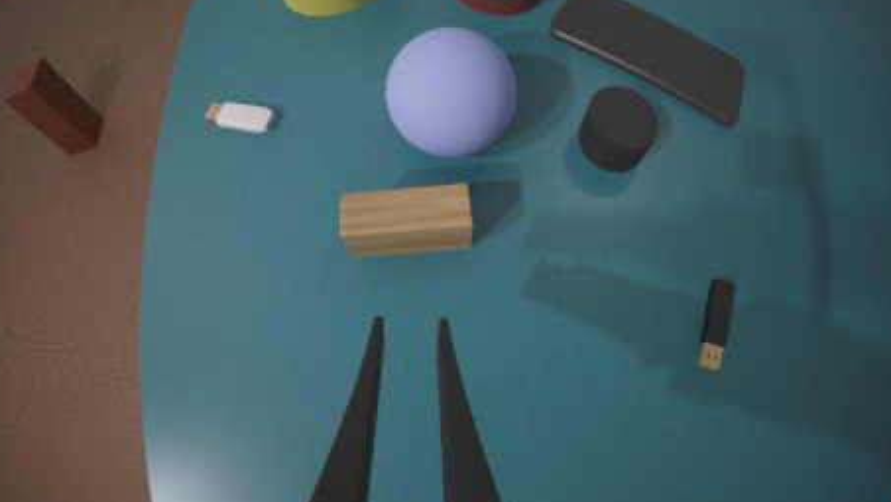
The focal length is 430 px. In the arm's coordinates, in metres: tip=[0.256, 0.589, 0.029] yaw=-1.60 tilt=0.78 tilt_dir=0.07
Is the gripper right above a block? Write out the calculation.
Block: pixel (406, 219)
Going straight down, the gripper lands at: (424, 350)
Error right in the image ≈ -0.007 m
Error up in the image ≈ 0.054 m
Image right, in the arm's axes = (cos(yaw), sin(yaw)) = (cos(-1.60), sin(-1.60)) = (-0.029, -1.000)
Image up, in the arm's axes = (-sin(yaw), cos(yaw)) = (1.000, -0.029)
Move = error right × image right + error up × image up = -0.007 × (-0.029, -1.000) + 0.054 × (1.000, -0.029) = (0.054, 0.005) m
Goal = tip + move = (0.256, 0.589) + (0.054, 0.005) = (0.310, 0.594) m
Distance to move = √(0.054² + 0.005²) = 0.054 m
Lined up (within 0.02 m)? 0.054 ≥ 0.02, so no
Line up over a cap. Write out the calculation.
Cap: pixel (618, 128)
Going straight down, the gripper lands at: (424, 350)
Error right in the image ≈ 0.102 m
Error up in the image ≈ 0.104 m
Image right, in the arm's axes = (cos(yaw), sin(yaw)) = (cos(-1.60), sin(-1.60)) = (-0.029, -1.000)
Image up, in the arm's axes = (-sin(yaw), cos(yaw)) = (1.000, -0.029)
Move = error right × image right + error up × image up = 0.102 × (-0.029, -1.000) + 0.104 × (1.000, -0.029) = (0.101, -0.105) m
Goal = tip + move = (0.256, 0.589) + (0.101, -0.105) = (0.357, 0.484) m
Distance to move = √(0.101² + (-0.105)²) = 0.146 m
Lined up before the move (within 0.02 m)? 0.146 ≥ 0.02, so no
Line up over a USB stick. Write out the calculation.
USB stick: pixel (716, 323)
Going straight down, the gripper lands at: (424, 350)
Error right in the image ≈ 0.150 m
Error up in the image ≈ 0.001 m
Image right, in the arm's axes = (cos(yaw), sin(yaw)) = (cos(-1.60), sin(-1.60)) = (-0.029, -1.000)
Image up, in the arm's axes = (-sin(yaw), cos(yaw)) = (1.000, -0.029)
Move = error right × image right + error up × image up = 0.150 × (-0.029, -1.000) + 0.001 × (1.000, -0.029) = (-0.003, -0.150) m
Goal = tip + move = (0.256, 0.589) + (-0.003, -0.150) = (0.253, 0.439) m
Distance to move = √((-0.003)² + (-0.150)²) = 0.150 m
Lined up before the move (within 0.02 m)? 0.150 ≥ 0.02, so no
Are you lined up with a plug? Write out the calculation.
Plug: pixel (240, 117)
Going straight down, the gripper lands at: (424, 350)
Error right in the image ≈ -0.118 m
Error up in the image ≈ 0.136 m
Image right, in the arm's axes = (cos(yaw), sin(yaw)) = (cos(-1.60), sin(-1.60)) = (-0.029, -1.000)
Image up, in the arm's axes = (-sin(yaw), cos(yaw)) = (1.000, -0.029)
Move = error right × image right + error up × image up = -0.118 × (-0.029, -1.000) + 0.136 × (1.000, -0.029) = (0.139, 0.114) m
Goal = tip + move = (0.256, 0.589) + (0.139, 0.114) = (0.395, 0.703) m
Distance to move = √(0.139² + 0.114²) = 0.180 m
Lined up (within 0.02 m)? 0.180 ≥ 0.02, so no
